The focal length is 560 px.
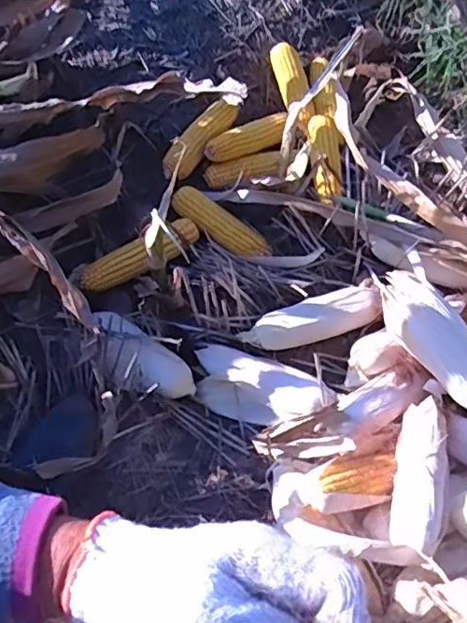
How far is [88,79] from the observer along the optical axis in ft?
3.29

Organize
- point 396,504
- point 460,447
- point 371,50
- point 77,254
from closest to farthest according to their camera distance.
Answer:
point 396,504 < point 460,447 < point 77,254 < point 371,50

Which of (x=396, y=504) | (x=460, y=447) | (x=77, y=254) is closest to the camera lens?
(x=396, y=504)

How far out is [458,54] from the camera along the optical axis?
3.360 ft

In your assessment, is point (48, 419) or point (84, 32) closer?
point (48, 419)

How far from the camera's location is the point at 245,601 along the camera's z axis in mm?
241

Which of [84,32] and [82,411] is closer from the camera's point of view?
[82,411]

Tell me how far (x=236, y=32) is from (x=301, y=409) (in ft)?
2.40

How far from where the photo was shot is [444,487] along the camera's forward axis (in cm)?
68.4

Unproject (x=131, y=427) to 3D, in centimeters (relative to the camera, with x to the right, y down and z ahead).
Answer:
(-14.1, 15.9, 78.5)

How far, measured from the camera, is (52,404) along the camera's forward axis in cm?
78.9

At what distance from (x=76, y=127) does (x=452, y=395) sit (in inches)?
26.05

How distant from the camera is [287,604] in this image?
24.6 centimetres

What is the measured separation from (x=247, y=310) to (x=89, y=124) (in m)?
0.37

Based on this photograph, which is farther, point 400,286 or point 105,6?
point 105,6

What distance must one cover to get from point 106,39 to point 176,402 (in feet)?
2.25

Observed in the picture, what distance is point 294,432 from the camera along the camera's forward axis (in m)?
0.76

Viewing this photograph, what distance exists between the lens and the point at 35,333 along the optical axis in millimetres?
817

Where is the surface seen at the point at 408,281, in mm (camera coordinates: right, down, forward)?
(249, -43, 780)

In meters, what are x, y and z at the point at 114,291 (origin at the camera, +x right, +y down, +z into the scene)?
(-0.190, -0.033, 0.898)

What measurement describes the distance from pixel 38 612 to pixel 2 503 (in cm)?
5.3

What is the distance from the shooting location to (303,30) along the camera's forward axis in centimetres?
106.4

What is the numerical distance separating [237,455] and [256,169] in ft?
1.50
